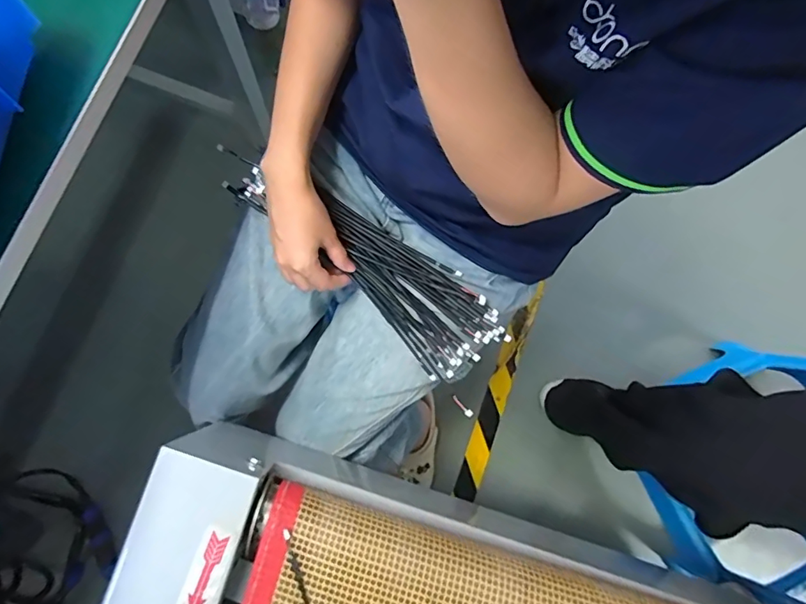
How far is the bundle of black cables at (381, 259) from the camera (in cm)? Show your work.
Edge pixels: (218, 145), (466, 374)
Real size ≈ 34.8 cm
Size in the image = √((466 - 218)² + (374 - 145)²) = 338 px
Focal length ≈ 490 px
Depth = focal length · real size / size in the image = 490 · 34.8 / 338 = 50.4 cm
